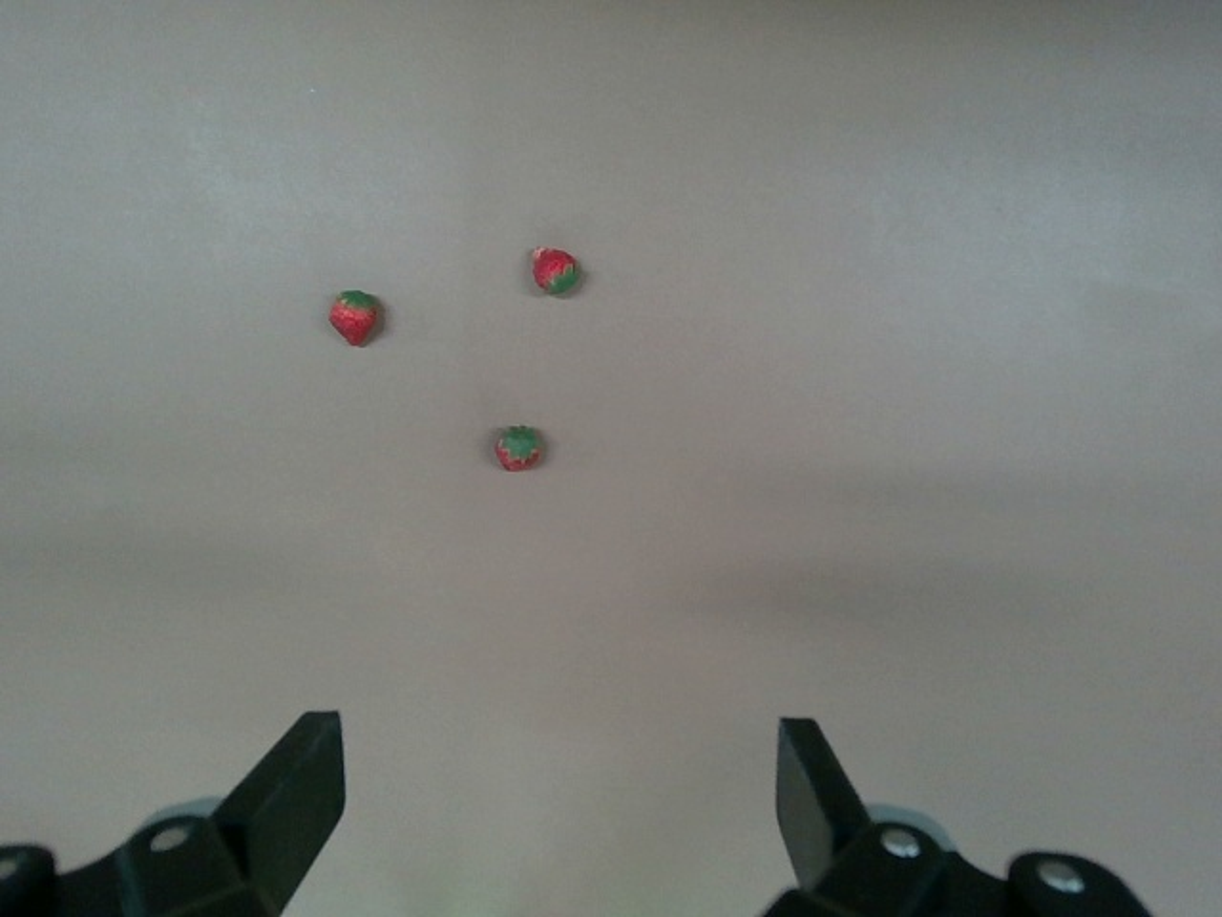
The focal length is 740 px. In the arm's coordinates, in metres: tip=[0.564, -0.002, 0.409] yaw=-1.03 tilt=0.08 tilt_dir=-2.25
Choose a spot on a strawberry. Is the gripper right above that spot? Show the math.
Strawberry: at (354, 310)
Going straight down, the gripper lands at: (582, 438)
Error right in the picture: about -0.159 m
Error up in the picture: about 0.099 m
Picture right, in the arm's axes = (cos(yaw), sin(yaw)) = (cos(-1.03), sin(-1.03)) = (0.515, -0.857)
Picture up, in the arm's axes = (-sin(yaw), cos(yaw)) = (0.857, 0.515)
Move = error right * picture right + error up * picture up = -0.159 * (0.515, -0.857) + 0.099 * (0.857, 0.515) = (0.003, 0.187) m
New position = tip + move = (0.564, -0.002) + (0.003, 0.187) = (0.567, 0.185) m
Distance to move = sqrt(0.003^2 + 0.187^2) = 0.187 m
Lined up (within 0.02 m)? 0.187 >= 0.02, so no
